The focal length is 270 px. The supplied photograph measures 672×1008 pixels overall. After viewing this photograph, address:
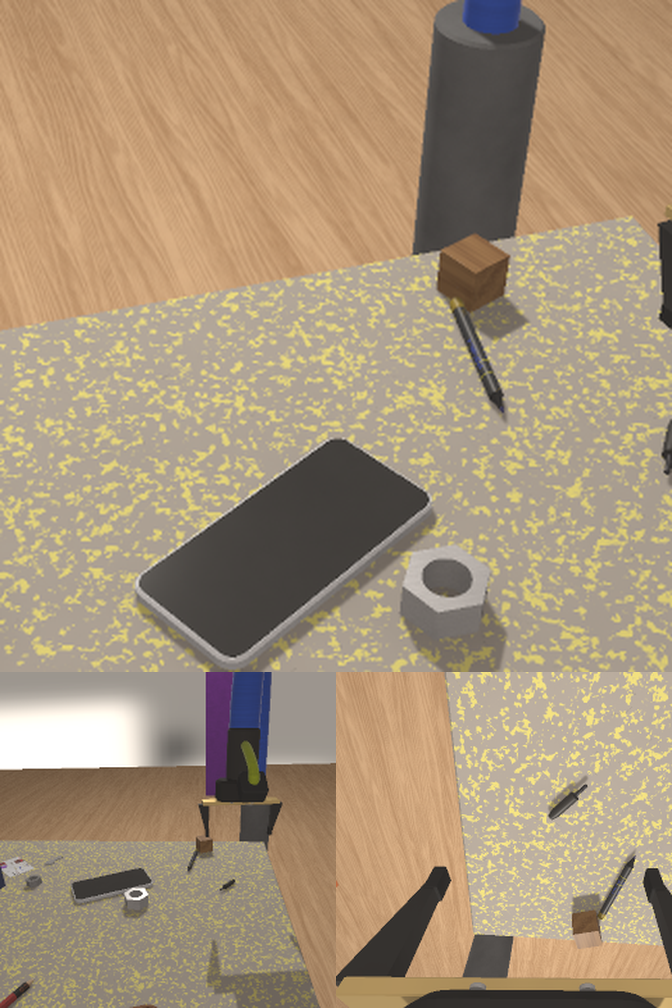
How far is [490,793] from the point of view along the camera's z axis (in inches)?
9.81

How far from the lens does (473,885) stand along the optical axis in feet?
1.062

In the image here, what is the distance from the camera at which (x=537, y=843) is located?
27.2 cm

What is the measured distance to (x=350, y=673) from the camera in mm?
953

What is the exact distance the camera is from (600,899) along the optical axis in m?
0.305

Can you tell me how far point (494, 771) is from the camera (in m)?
0.236

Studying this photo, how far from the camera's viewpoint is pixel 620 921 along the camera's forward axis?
0.323 meters

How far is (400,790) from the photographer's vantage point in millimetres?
1172

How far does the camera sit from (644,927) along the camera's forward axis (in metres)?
0.324
